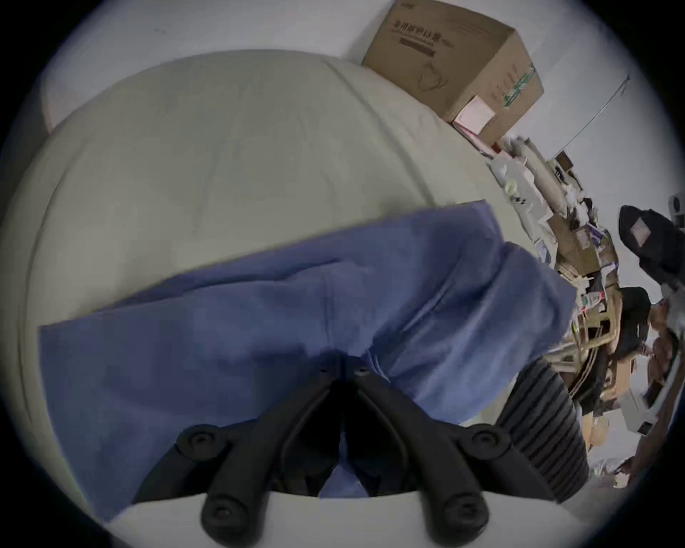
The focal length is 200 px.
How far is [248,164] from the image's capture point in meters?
0.143

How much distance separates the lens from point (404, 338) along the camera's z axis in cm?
11.3

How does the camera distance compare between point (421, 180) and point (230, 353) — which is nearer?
point (230, 353)

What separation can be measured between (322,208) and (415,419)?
14.1 centimetres

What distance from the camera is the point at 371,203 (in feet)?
0.551

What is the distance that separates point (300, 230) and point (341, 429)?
0.120 metres

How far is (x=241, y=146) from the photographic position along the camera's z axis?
0.149 metres

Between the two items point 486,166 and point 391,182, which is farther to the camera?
point 486,166

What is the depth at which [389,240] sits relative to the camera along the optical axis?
0.137 m

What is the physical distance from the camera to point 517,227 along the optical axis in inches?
12.64

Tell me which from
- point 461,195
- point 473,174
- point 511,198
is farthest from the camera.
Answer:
point 511,198

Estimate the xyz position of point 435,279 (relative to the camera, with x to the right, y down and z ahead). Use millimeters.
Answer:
(63, 3, 129)

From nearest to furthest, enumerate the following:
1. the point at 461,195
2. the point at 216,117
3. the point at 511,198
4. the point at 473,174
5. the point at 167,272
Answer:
the point at 167,272 → the point at 216,117 → the point at 461,195 → the point at 473,174 → the point at 511,198

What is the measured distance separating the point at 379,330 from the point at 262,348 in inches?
2.71

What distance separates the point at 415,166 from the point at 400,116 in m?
0.202

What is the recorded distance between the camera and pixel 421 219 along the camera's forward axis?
0.149m

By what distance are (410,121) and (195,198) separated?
1.377 ft

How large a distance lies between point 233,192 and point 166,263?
0.069 metres

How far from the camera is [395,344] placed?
0.369 feet

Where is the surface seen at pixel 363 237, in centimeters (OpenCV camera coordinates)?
(1.4, -2.6, 13.6)

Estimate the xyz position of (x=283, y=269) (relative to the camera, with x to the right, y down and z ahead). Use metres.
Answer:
(-0.036, -0.003, 0.119)

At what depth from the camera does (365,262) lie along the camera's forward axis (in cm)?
12.9
